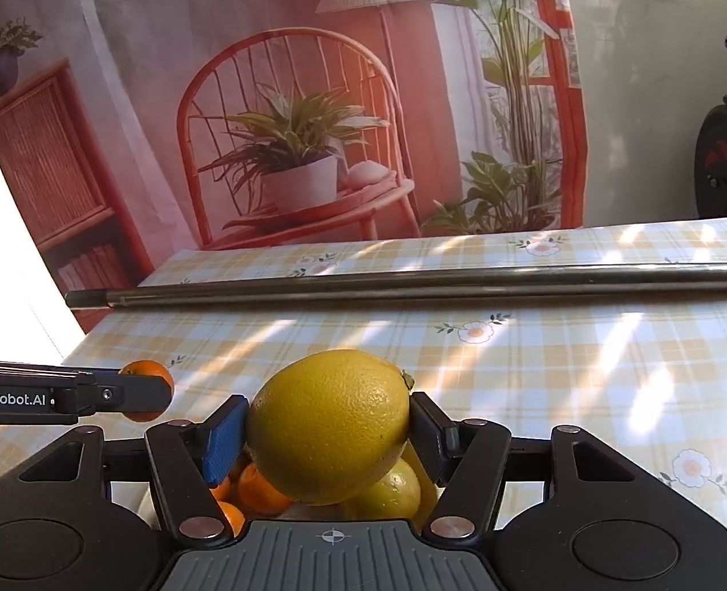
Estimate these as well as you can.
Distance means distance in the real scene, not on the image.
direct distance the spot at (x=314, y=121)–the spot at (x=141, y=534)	0.739 m
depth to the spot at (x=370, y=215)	0.819 m
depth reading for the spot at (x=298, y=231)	0.788 m
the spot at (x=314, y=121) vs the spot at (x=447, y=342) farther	the spot at (x=314, y=121)
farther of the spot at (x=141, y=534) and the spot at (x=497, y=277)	the spot at (x=497, y=277)
